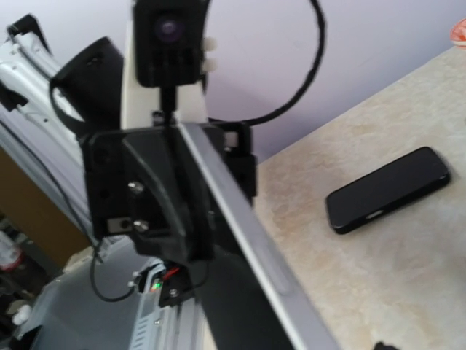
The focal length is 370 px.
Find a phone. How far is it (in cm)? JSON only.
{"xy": [419, 173], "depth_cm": 40.0}
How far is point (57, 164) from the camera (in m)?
0.74
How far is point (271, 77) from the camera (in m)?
0.67
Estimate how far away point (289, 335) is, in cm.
6.4
